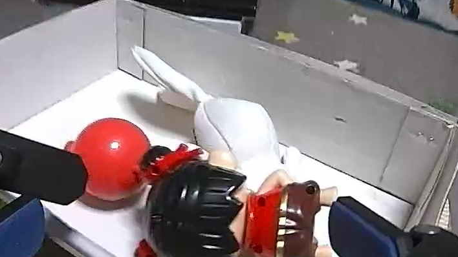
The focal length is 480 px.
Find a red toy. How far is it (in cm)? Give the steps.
Pixel: (112, 146)
Edges: (96, 121), (131, 194)
Apparent size = √((131 − 96)² + (194 − 121)²) = 81 px
Actual size ≈ 4.7 cm
Distance from the camera = focal length × actual size / apparent size = 480 × 4.7 / 81 = 27.9 cm
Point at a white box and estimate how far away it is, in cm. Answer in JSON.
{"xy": [367, 140], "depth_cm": 29.1}
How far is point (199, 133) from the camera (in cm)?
28.9
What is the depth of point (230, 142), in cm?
27.2
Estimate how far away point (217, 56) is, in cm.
34.5
